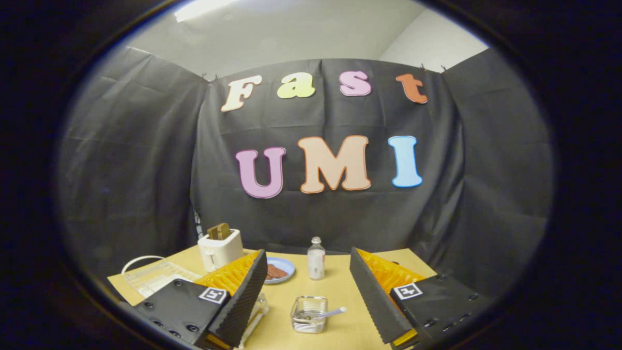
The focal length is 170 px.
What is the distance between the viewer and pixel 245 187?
0.924 meters

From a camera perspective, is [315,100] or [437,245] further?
[315,100]

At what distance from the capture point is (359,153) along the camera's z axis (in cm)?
84.4

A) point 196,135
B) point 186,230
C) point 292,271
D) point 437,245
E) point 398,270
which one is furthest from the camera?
point 196,135

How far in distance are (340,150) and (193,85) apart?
3.961 feet

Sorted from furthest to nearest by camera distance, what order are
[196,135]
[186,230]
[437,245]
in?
[196,135]
[186,230]
[437,245]

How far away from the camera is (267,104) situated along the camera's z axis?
962 mm

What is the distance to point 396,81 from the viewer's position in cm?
84.5

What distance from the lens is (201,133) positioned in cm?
95.1

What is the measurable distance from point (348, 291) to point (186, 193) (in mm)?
1066

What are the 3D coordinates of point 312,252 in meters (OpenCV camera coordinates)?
(0.003, 0.292, 0.505)

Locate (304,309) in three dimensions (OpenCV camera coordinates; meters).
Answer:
(-0.016, 0.373, 0.282)

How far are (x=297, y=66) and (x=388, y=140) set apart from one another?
0.875 m

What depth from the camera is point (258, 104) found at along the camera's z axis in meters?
0.967

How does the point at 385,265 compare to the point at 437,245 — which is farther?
the point at 437,245

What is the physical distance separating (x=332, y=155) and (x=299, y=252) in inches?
24.82

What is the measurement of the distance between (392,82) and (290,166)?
909mm

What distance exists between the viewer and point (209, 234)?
0.550m

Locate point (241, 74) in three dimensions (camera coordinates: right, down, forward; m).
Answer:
(-0.533, -0.911, 1.010)

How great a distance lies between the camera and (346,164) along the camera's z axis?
0.848 metres

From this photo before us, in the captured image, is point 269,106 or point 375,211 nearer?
point 375,211

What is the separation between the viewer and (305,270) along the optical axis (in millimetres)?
567

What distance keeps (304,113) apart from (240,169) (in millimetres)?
528
